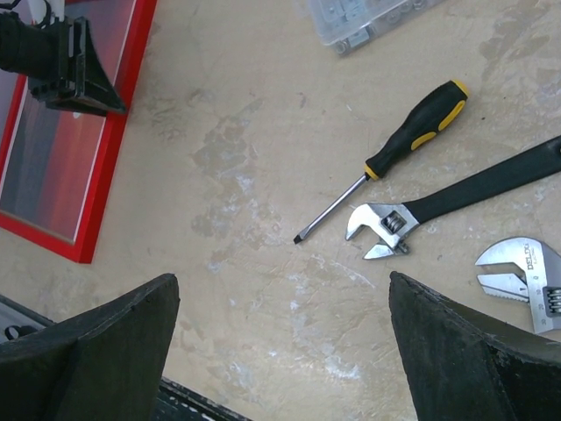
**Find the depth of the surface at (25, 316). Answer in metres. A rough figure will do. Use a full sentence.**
The surface at (25, 316) is at a depth of 0.62 m.

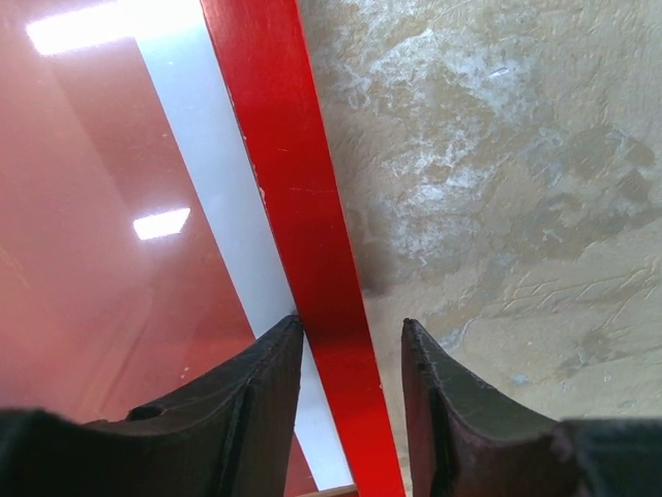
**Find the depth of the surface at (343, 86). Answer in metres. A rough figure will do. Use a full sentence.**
The surface at (343, 86) is at a depth of 0.12 m.

